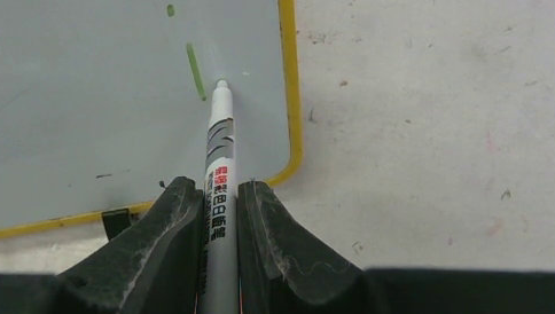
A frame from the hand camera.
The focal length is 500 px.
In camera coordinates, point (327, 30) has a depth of 12.3 inches.
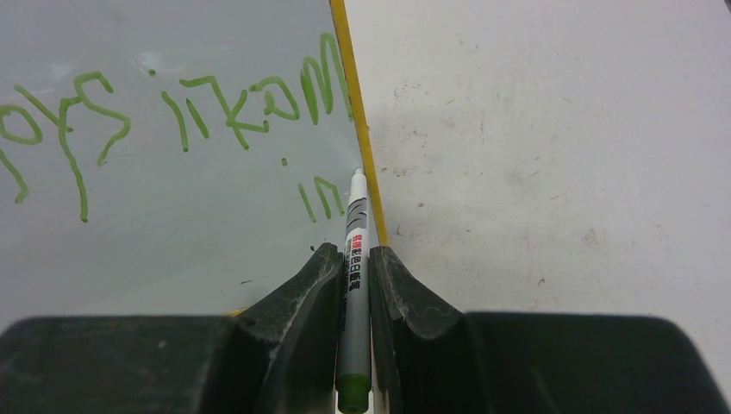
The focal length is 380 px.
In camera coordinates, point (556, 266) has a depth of 10.7 inches.
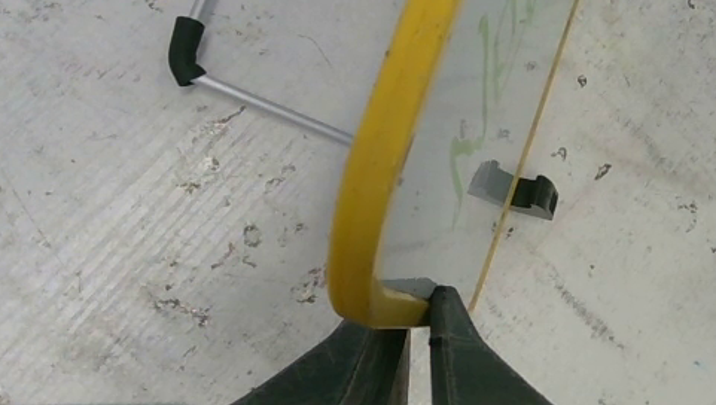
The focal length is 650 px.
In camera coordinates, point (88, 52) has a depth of 10.5 inches.
